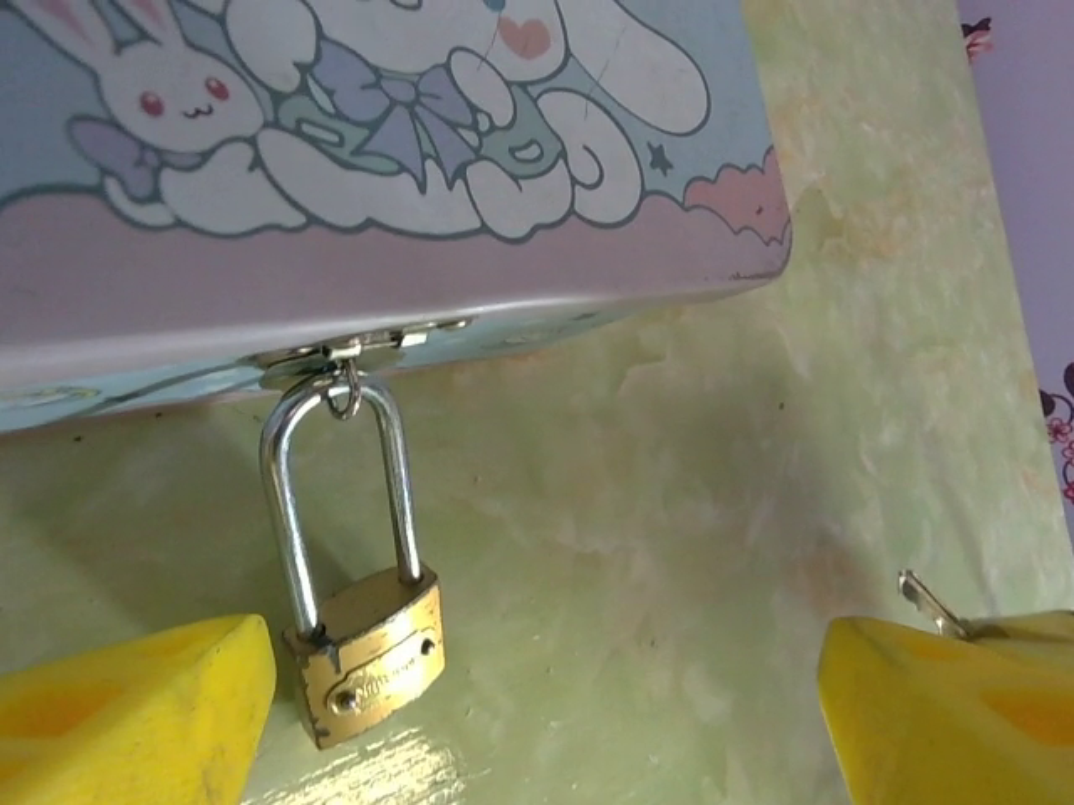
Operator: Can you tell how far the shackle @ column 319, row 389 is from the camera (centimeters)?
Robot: About 9.8 cm from the camera.
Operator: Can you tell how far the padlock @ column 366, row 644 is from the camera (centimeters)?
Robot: About 11.9 cm from the camera.
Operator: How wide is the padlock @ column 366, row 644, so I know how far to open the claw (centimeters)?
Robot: Maybe 2.4 cm.
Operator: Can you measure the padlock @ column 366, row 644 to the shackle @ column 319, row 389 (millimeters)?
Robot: Best guess: 50 mm.
